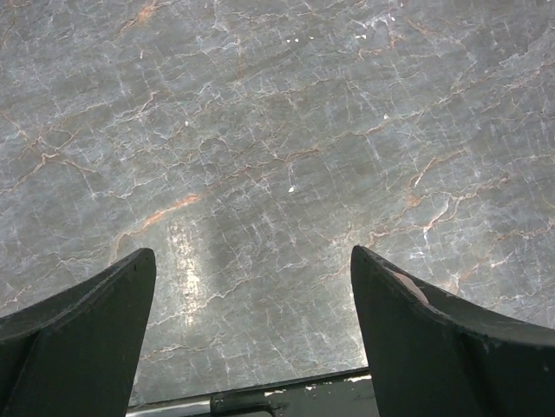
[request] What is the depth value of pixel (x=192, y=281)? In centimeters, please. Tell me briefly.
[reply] The range from the camera to pixel (x=192, y=281) is 31.4 cm.
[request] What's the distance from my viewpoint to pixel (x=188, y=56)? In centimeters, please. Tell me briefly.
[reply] Looking through the camera, pixel (x=188, y=56) is about 32.2 cm away.
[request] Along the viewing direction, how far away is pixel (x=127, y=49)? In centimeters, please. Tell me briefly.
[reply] Along the camera's viewing axis, pixel (x=127, y=49) is 31.7 cm out.
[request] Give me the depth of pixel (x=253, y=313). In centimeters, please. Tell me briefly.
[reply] The depth at pixel (x=253, y=313) is 31.8 cm.
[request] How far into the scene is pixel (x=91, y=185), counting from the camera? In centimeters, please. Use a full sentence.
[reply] Seen from the camera, pixel (x=91, y=185) lies at a depth of 30.9 cm.
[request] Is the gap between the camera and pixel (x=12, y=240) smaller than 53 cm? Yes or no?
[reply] Yes.
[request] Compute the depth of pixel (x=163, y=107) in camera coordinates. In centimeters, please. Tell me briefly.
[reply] Judging by eye, pixel (x=163, y=107) is 31.8 cm from the camera.
